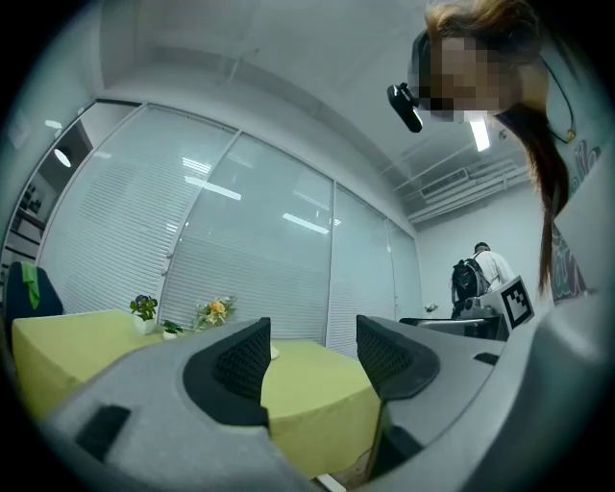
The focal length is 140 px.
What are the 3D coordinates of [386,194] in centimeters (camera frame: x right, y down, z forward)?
(126.7, -87.5, 224.3)

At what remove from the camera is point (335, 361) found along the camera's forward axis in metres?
0.56

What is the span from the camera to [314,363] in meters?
0.53

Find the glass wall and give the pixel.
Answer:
(222, 191)

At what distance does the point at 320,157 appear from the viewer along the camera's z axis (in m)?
1.51

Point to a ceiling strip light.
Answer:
[479,132]

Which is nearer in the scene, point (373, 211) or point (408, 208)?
point (373, 211)

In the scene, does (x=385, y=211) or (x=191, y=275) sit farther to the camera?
(x=385, y=211)

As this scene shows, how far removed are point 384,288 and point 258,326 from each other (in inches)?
68.54

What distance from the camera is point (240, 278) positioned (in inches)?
31.13

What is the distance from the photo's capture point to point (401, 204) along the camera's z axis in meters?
2.55

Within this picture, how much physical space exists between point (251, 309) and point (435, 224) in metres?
3.28

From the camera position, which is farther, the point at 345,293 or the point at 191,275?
the point at 345,293

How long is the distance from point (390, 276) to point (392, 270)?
102 millimetres

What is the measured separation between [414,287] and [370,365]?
260.3 cm

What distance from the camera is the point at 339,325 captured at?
41.78 inches

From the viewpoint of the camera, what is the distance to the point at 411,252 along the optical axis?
228.4 centimetres

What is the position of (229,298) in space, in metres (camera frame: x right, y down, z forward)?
(-0.449, 0.284, 0.695)

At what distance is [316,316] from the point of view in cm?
99.1
